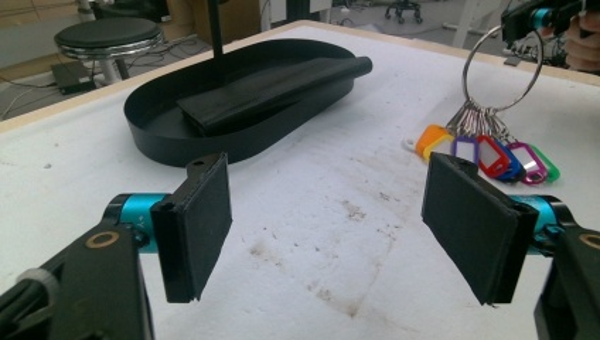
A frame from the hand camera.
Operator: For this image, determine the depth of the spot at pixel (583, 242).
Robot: About 6.4 cm.
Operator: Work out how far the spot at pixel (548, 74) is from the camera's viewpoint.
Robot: About 44.8 cm.
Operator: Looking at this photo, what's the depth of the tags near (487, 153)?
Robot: About 25.9 cm.
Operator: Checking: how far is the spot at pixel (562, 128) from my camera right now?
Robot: About 32.6 cm.
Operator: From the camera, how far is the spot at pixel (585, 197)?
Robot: About 24.2 cm.
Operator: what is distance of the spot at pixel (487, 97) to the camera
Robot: About 38.2 cm.
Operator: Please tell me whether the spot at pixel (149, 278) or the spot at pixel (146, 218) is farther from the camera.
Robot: The spot at pixel (149, 278).
